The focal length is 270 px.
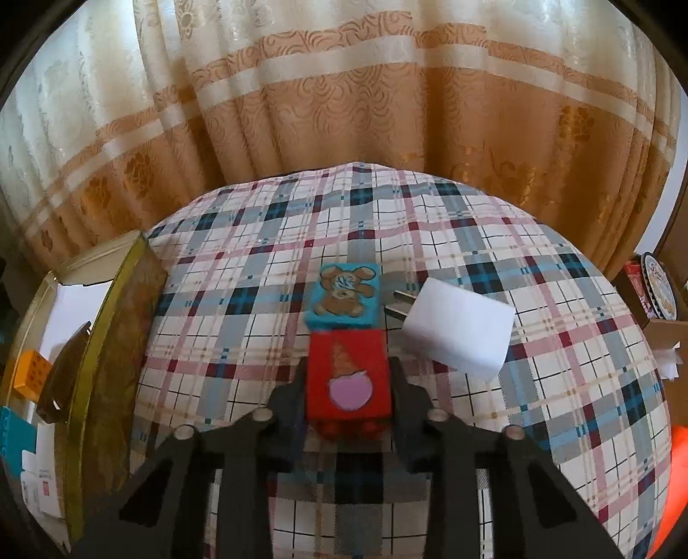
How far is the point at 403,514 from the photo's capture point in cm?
8.2

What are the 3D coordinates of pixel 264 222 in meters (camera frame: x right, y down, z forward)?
(-0.077, -0.069, 0.231)

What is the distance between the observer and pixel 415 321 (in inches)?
4.77

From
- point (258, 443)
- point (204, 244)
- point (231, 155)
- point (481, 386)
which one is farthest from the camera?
point (231, 155)

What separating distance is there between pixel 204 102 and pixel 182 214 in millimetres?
170

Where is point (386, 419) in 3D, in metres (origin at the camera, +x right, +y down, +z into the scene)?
(0.014, 0.043, 0.085)

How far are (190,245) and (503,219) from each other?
0.290 metres

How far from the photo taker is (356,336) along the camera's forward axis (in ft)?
0.351

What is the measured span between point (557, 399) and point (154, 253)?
30.7 cm

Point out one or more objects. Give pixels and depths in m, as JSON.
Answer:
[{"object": "red block", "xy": [348, 382], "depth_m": 0.094}]

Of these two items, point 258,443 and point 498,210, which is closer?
point 258,443

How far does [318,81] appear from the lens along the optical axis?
233 mm

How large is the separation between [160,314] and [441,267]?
21.9 cm

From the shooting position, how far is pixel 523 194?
37.9cm

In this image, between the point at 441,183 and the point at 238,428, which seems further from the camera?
the point at 441,183

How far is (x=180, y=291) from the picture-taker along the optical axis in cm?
19.1

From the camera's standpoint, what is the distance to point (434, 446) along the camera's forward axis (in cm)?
6.6

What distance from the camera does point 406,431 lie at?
0.072 m
